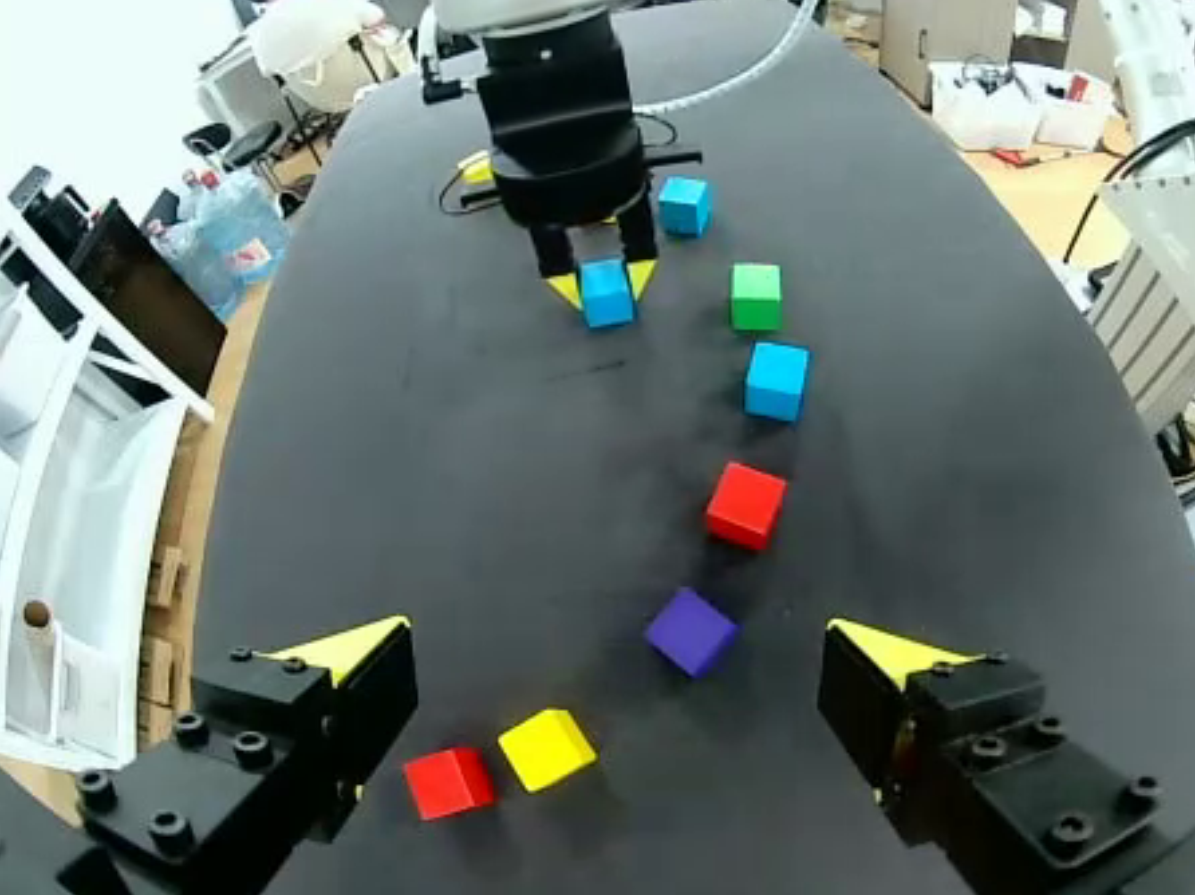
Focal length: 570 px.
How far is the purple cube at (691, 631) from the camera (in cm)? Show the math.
Physical span ≈ 3.2 cm
Opposite edges: (667, 661), (714, 605)
Span in pixels = √((714 − 667)² + (661 − 605)²) = 73 px
Distance = focal length × physical span / span in pixels = 570 × 3.2 / 73 = 25.0 cm
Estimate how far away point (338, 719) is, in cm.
7.2
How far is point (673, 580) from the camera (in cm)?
27.9
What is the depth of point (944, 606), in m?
0.24
